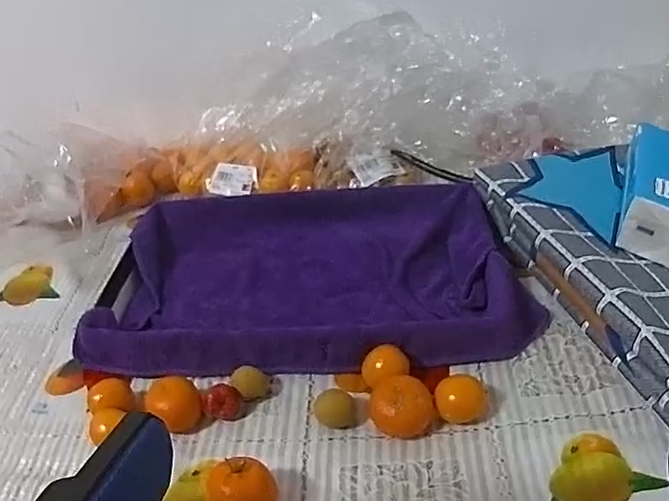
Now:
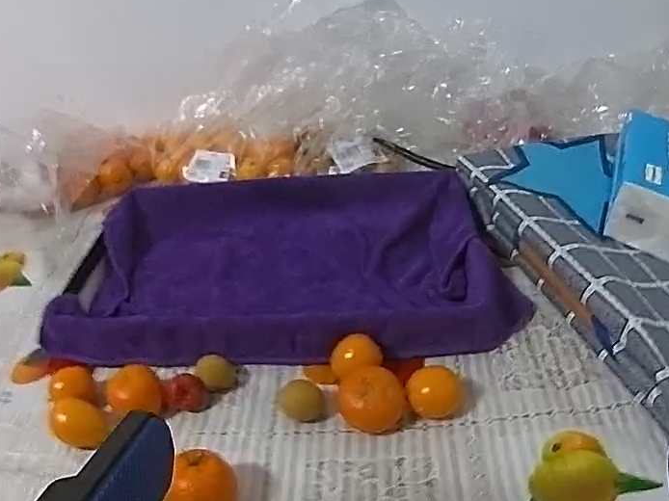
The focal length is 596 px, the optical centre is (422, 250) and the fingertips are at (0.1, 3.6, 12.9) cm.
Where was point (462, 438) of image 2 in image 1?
[486, 442]
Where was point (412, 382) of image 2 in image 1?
[439, 390]
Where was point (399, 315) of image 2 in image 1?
[424, 326]
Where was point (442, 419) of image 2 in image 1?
[467, 424]
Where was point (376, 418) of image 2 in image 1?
[406, 424]
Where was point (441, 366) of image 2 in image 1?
[466, 374]
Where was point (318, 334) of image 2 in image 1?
[347, 345]
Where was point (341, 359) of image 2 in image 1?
[372, 369]
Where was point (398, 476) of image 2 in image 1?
[428, 478]
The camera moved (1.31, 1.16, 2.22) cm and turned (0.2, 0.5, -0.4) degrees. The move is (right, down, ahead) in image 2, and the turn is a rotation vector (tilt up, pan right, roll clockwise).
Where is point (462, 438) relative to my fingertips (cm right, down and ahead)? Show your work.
Same point in image 1: (486, 442)
Lens distortion: too large to triangulate
Estimated depth ≈ 34.7 cm
Right of the camera ≈ 2.4 cm
Down from the camera ≈ 11.4 cm
Offset = (right, down, depth) - fingertips = (2.4, 11.4, 34.7) - (0.1, 3.6, 12.9) = (2.3, 7.8, 21.8) cm
Would the fingertips close on that exact spot? no
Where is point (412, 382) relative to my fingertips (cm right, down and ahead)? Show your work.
Same point in image 1: (439, 390)
Lens distortion: small
Without the rotation = (439, 390) rotated by (-0.2, -0.5, 0.4) degrees = (433, 392)
Disparity in x = 433 - 412 = 21 px
Pixels from centre = 433 - 422 = 11 px
Depth = (focal length * move right - pixels from centre * move ahead) / disparity = (596 * 1.31 - 11 * 2.22) / 21 = (780.76 - 24.42) / 21 = 756.34 / 21 = 36.0 cm
Right of the camera ≈ -0.6 cm
Down from the camera ≈ 8.2 cm
Offset = (right, down, depth) - fingertips = (-0.6, 8.2, 36.0) - (0.1, 3.6, 12.9) = (-0.7, 4.6, 23.1) cm
Would the fingertips close on that exact spot? no
